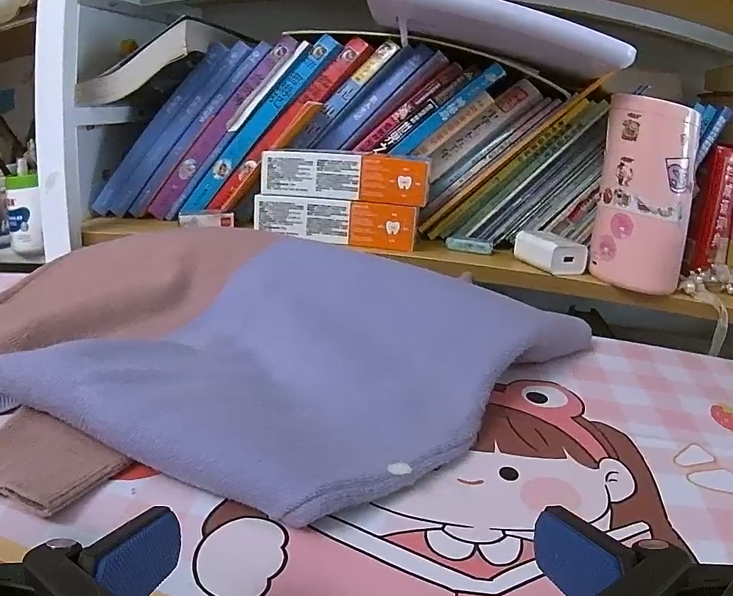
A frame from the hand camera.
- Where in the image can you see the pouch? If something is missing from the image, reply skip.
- skip
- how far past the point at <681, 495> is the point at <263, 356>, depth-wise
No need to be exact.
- 10 centimetres
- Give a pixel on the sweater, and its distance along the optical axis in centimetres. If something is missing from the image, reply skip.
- <300, 376>, 30 centimetres
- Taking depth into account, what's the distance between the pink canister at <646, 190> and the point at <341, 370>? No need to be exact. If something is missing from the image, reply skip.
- 29 centimetres
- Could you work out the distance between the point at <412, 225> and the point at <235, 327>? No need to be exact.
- 20 centimetres
